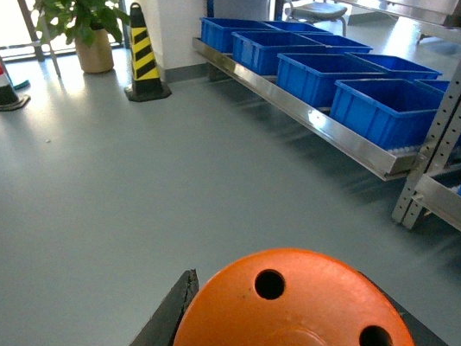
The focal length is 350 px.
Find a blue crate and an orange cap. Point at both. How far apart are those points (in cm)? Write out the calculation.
Blue crate: pixel (391, 111), depth ≈ 131.3 cm
Orange cap: pixel (287, 331), depth ≈ 6.5 cm
Offset across the image ≈ 75.7 cm
Depth offset = 131.3 - 6.5 = 124.8 cm
Total distance = √(offset across the image² + depth offset²) = √(75.7² + 124.8²) = 146.0 cm
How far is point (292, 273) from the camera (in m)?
0.07
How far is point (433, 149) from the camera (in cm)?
131.0
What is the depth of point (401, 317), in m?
0.07
